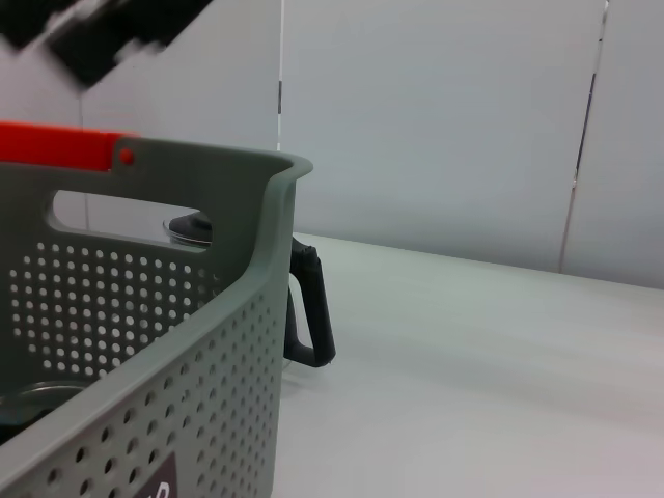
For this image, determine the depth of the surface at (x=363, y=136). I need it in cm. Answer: About 84.9 cm from the camera.
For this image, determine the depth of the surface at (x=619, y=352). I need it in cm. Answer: About 58.0 cm from the camera.
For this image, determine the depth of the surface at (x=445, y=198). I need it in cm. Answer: About 83.5 cm from the camera.
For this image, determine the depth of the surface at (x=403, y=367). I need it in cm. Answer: About 52.7 cm from the camera.
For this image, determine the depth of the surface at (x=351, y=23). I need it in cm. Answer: About 81.6 cm from the camera.
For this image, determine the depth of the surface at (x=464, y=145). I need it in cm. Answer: About 81.0 cm from the camera.
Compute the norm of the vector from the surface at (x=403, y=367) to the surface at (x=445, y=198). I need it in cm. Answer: Roughly 36.3 cm in a straight line.
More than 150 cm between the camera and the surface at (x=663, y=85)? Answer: Nope.
